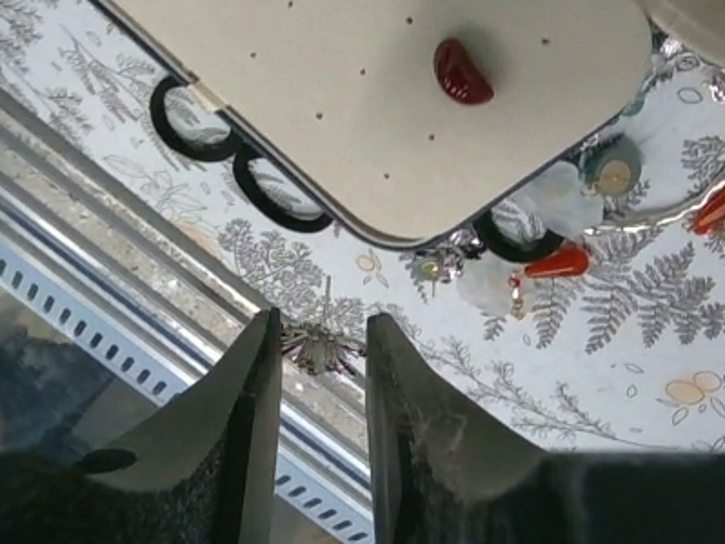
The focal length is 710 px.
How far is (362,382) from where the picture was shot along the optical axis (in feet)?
1.069

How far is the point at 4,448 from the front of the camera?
556mm

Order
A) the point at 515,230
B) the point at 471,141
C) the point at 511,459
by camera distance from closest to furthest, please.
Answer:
1. the point at 511,459
2. the point at 471,141
3. the point at 515,230

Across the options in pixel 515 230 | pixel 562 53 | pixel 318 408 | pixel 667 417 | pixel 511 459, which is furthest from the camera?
pixel 318 408

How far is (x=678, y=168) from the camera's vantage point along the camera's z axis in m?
0.209

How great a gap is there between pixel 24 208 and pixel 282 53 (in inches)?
8.21

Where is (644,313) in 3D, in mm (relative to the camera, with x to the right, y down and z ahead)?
(96, 14, 248)

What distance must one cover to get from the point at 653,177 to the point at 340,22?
104 millimetres

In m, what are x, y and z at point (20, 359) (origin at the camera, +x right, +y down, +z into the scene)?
(-0.216, 0.055, 0.443)

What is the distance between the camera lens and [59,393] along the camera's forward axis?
0.454 meters

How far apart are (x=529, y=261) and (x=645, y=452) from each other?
0.106 meters

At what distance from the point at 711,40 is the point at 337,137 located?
0.322ft

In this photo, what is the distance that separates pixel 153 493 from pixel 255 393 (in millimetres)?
53

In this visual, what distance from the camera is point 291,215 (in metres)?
0.277

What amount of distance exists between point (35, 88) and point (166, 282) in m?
0.105

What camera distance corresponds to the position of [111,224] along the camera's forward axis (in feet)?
1.059

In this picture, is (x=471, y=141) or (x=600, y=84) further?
(x=471, y=141)

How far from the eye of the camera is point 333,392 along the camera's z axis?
0.340 metres

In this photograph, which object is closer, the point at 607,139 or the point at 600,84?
the point at 600,84

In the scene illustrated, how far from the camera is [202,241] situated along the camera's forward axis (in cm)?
30.6

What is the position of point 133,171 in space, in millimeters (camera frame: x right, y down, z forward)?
(-97, -42, 295)

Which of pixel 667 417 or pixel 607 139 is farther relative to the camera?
pixel 667 417

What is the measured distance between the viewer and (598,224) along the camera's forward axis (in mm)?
231
